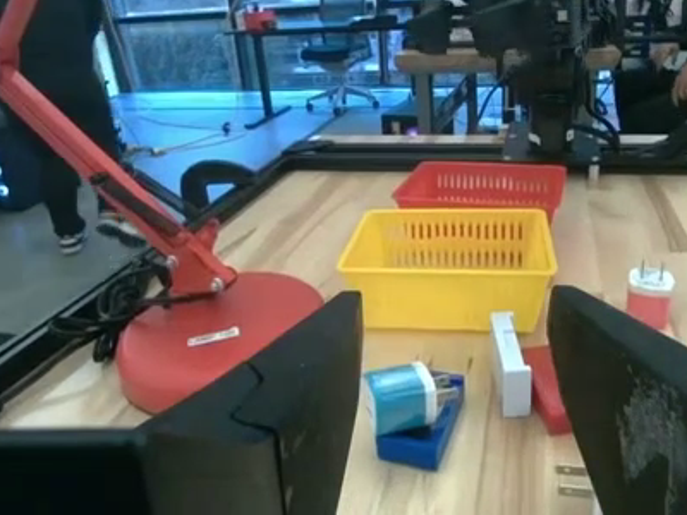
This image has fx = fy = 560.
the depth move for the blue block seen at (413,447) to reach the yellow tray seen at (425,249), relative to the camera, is farther
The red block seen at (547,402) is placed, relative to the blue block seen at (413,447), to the right in this shot.
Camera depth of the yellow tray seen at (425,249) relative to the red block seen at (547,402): farther.
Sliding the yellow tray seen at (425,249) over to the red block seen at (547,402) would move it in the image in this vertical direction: down.
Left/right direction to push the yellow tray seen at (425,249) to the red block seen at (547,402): right.
